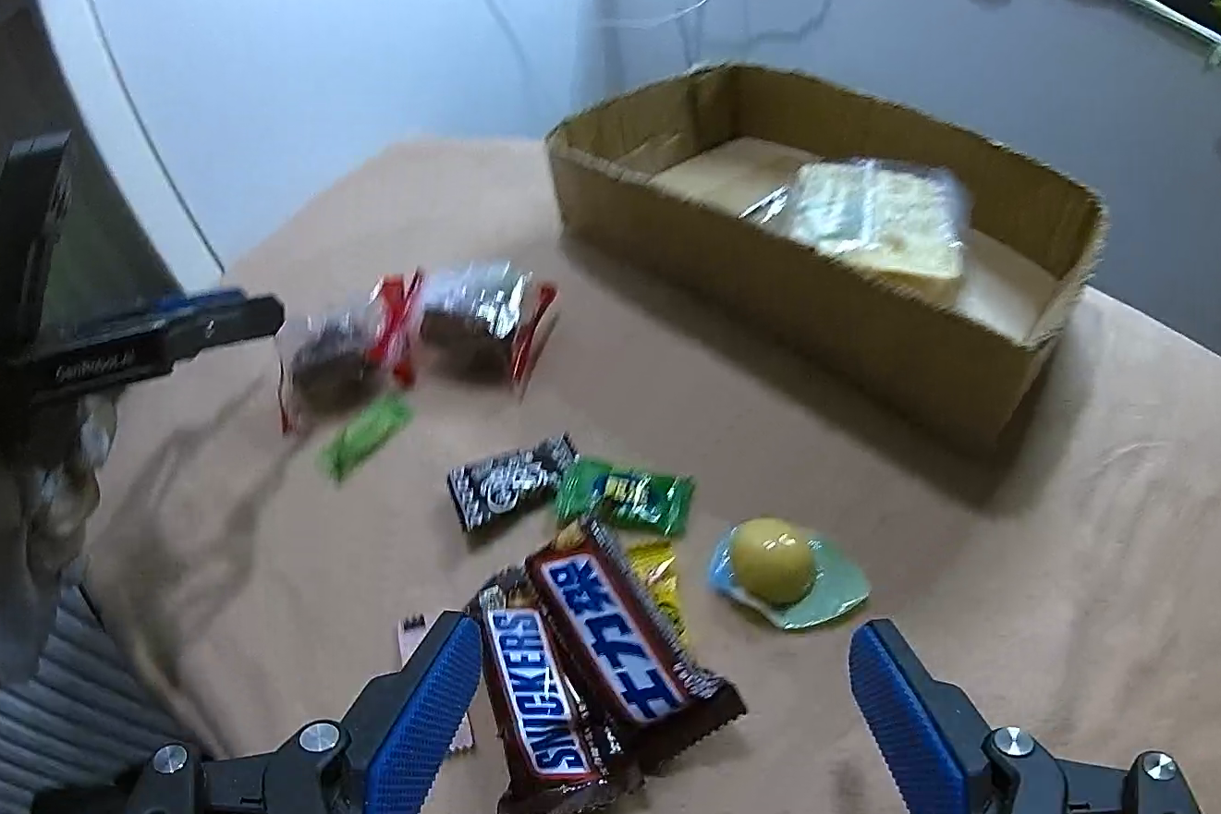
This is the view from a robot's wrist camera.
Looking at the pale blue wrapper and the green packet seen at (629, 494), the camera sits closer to the pale blue wrapper.
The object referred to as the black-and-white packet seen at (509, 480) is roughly 1.9 inches long.
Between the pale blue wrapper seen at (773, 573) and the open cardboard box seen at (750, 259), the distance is 4.7 inches.
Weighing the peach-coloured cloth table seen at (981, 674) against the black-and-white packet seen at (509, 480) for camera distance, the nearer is the peach-coloured cloth table.
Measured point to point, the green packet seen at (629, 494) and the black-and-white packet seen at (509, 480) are 1.7 inches apart.
